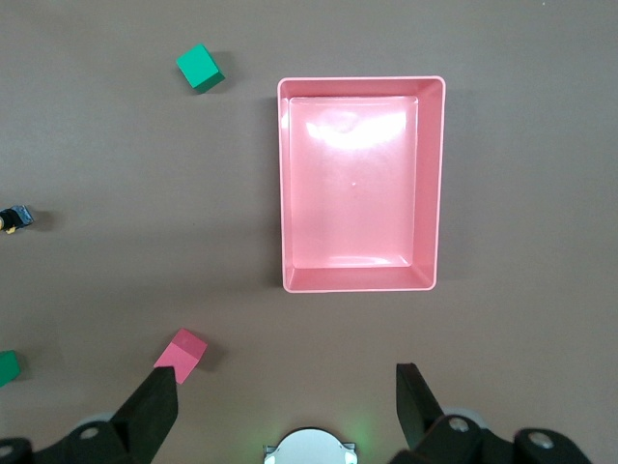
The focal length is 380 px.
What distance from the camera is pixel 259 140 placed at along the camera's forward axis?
25.18 inches

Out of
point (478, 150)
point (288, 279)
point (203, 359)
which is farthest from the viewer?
point (203, 359)

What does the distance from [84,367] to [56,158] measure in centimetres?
40.1

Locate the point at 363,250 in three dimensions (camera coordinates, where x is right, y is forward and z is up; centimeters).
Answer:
(9.5, 67.8, -3.1)

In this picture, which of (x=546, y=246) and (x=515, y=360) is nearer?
(x=546, y=246)

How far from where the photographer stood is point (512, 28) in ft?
1.985

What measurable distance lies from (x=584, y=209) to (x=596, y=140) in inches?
4.71

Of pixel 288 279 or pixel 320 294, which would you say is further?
pixel 320 294

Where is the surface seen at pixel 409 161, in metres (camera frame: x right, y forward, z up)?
(0.171, 0.645, 0.124)

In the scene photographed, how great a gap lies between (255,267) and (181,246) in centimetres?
13.9

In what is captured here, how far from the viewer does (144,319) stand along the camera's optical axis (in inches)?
27.68

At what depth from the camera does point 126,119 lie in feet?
2.070

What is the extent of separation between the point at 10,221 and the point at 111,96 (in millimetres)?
269

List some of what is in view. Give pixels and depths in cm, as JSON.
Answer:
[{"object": "green cube", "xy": [199, 67], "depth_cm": 56.8}, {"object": "pink tray", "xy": [362, 184], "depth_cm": 65.4}]

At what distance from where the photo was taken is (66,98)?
624 mm

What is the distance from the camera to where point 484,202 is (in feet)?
2.171

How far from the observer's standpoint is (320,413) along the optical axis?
2.441 feet

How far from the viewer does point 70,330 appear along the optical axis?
707 millimetres
